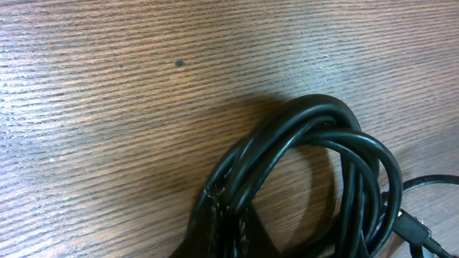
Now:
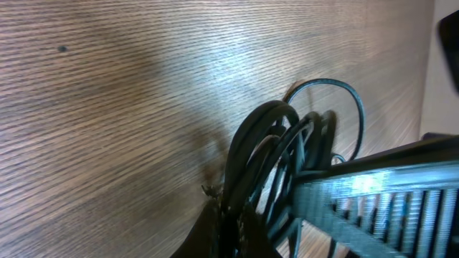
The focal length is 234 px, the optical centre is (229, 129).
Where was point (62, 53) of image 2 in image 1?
[179, 68]
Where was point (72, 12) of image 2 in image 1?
[195, 22]
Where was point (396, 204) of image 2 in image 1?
out of view
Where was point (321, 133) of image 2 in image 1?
moved
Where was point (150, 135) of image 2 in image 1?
hidden
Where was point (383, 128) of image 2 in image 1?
out of view
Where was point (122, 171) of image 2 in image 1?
hidden
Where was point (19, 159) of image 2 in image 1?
[123, 180]
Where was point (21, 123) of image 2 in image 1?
[130, 143]
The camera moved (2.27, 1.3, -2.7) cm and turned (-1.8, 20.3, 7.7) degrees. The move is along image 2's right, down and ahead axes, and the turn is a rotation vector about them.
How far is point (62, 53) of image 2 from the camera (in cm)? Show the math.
In image 1: (179, 68)
Lens distortion: small
Corrected for the turn = (179, 68) rotated by (1.8, -20.3, -7.7) degrees = (70, 64)
Parallax in y = 64 − 53 = 11 px
Pixels from centre = 64 − 129 = -65 px
Depth = (focal length × move down − pixels from centre × move ahead) ÷ parallax = (234 × 1.3 − (-65) × (-2.7)) ÷ 11 = (304.2 − 175.5) ÷ 11 = 128.7 ÷ 11 = 11.7 cm
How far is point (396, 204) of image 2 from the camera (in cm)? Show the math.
In image 1: out of view, so can't triangulate
Depth ≈ 8.9 cm
